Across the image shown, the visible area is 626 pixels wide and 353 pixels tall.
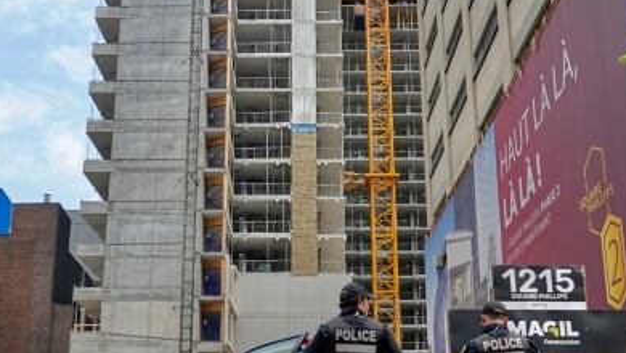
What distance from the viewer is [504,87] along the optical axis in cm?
2957

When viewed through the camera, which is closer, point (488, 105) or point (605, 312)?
point (605, 312)

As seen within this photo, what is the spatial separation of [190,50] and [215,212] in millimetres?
10382

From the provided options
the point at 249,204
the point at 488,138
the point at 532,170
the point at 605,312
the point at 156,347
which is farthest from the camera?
the point at 249,204

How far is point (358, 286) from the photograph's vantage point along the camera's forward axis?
6168 millimetres

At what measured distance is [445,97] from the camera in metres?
40.6

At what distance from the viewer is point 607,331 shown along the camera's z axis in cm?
1121

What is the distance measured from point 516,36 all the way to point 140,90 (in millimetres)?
31022

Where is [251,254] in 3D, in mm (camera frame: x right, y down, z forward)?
(-4341, 5472, 61524)

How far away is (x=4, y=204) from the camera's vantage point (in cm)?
7908

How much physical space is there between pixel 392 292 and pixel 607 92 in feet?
179

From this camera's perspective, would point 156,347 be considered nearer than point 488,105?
No

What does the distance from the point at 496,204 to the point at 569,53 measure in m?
8.37

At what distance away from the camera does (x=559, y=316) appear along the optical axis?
11.2 meters

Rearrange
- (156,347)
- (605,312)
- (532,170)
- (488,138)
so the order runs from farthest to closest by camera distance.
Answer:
(156,347)
(488,138)
(532,170)
(605,312)

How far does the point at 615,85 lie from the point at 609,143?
127cm

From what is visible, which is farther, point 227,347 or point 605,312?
point 227,347

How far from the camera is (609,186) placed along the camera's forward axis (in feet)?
64.9

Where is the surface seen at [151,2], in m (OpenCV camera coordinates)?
(-10.32, -11.09, 56.79)

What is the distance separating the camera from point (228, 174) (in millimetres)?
56168

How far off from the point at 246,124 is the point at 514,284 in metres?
49.6

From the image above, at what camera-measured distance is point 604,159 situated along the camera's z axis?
65.9 feet

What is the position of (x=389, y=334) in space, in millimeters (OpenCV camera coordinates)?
(512, 1063, 5885)
